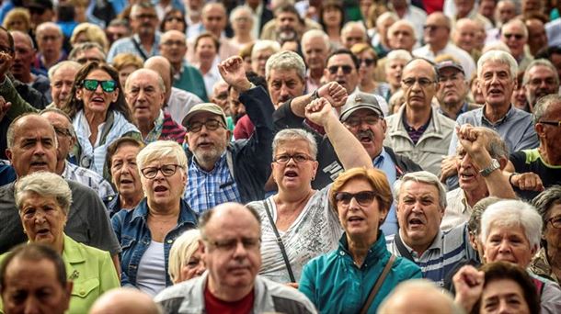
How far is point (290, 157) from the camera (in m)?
9.336
